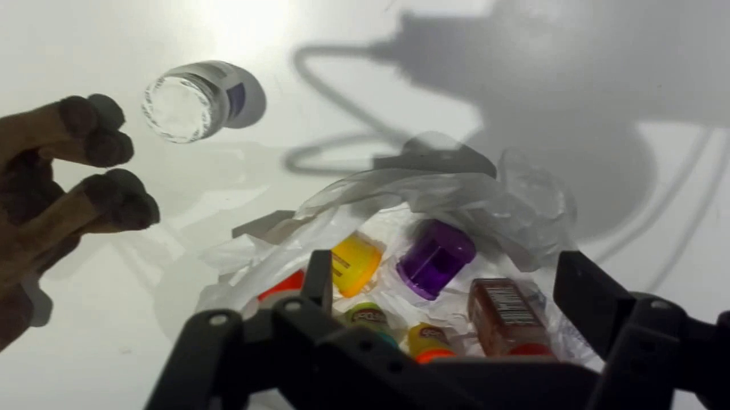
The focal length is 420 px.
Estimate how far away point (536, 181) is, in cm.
28.6
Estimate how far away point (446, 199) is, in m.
0.281
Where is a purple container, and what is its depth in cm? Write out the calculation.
Position in the image: (438, 259)
Edges: (405, 284), (458, 229)
Size in pixels = √((458 − 405)² + (284 − 229)²) = 76 px
Actual size ≈ 6.4 cm
Depth = focal length × actual size ÷ size in pixels = 420 × 6.4 ÷ 76 = 35.4 cm
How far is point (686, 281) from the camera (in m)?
0.420
